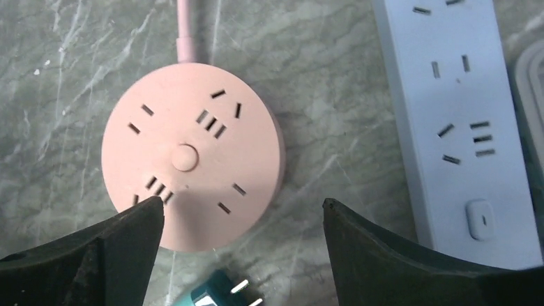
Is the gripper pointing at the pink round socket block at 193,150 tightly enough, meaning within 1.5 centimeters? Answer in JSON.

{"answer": false}

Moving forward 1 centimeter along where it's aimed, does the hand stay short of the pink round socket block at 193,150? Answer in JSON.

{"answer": true}

